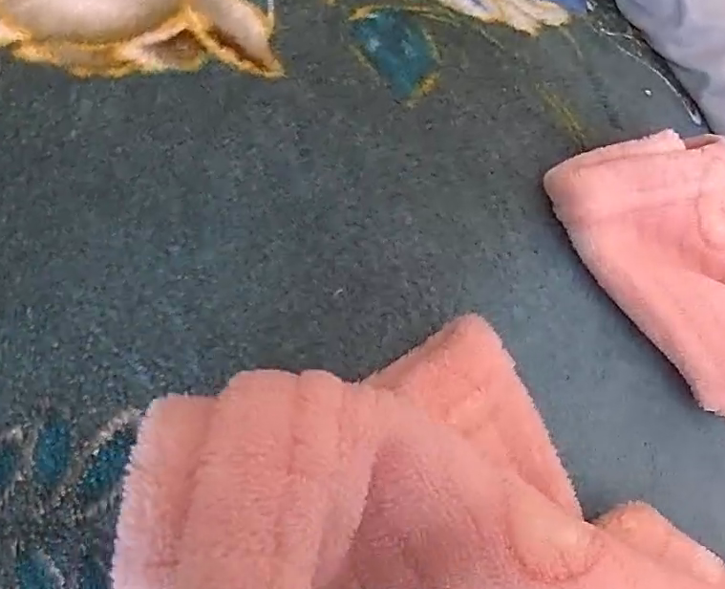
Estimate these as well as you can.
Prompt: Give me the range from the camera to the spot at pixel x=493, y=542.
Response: 11.8 cm.

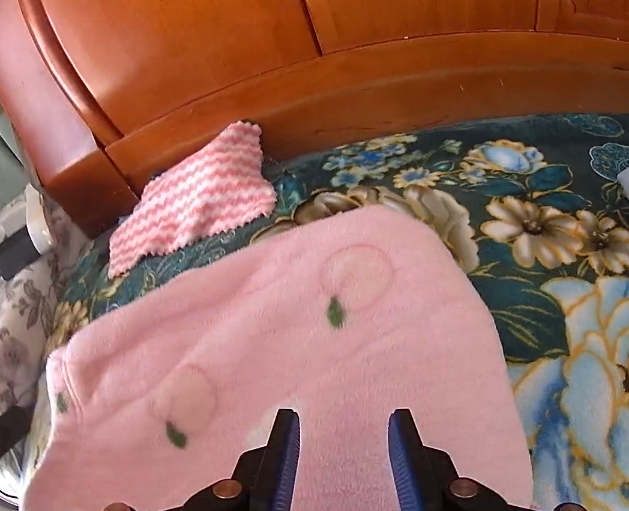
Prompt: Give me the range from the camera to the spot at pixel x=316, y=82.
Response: 39.9 cm.

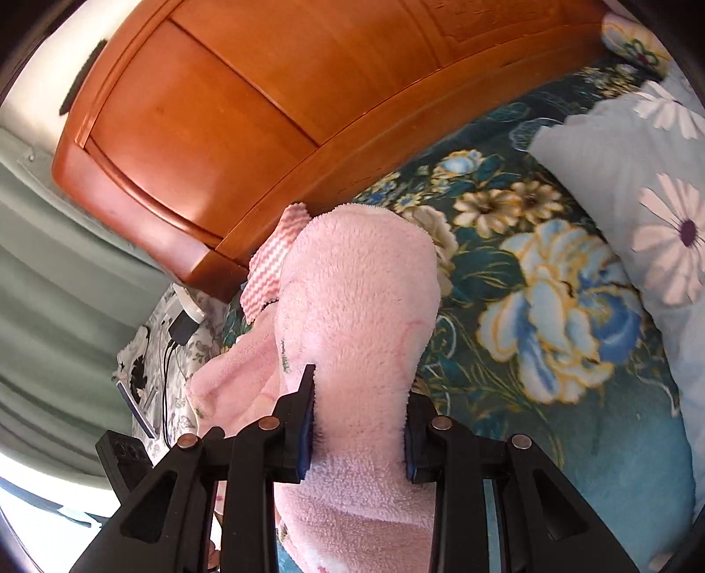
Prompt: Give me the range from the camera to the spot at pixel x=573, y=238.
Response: 21.7 cm.

